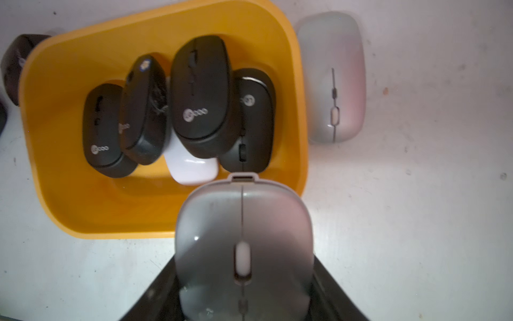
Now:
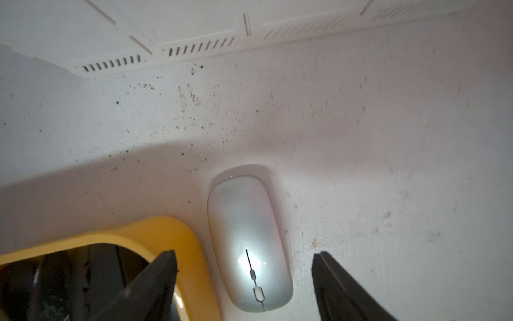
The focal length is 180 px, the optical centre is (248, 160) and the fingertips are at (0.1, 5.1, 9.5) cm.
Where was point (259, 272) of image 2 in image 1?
[340, 93]
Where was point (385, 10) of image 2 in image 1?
out of view
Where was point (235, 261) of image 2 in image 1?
[318, 80]
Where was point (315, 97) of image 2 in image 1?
out of view
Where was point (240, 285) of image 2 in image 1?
[317, 106]
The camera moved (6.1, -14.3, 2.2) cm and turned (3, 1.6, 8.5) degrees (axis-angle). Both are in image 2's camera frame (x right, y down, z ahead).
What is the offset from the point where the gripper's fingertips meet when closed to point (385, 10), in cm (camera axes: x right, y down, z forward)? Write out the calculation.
In image 1: out of view, so can't triangulate
Depth ≈ 13.0 cm
Right of the camera ≈ 10.0 cm
Down from the camera ≈ -10.1 cm
From the fingertips = (right, down, depth) − fingertips = (10.0, -10.1, 13.0) − (0.1, 5.1, 9.5) = (9.9, -15.2, 3.5) cm
Is that point where the fingertips would close? no
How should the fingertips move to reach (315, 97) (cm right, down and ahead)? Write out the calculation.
In image 1: out of view, so can't triangulate
Depth ≈ 15.5 cm
Right of the camera ≈ 5.8 cm
Down from the camera ≈ -5.0 cm
From the fingertips = (right, down, depth) − fingertips = (5.8, -5.0, 15.5) − (0.1, 5.1, 9.5) = (5.7, -10.1, 6.0) cm
Is that point where the fingertips would close? no
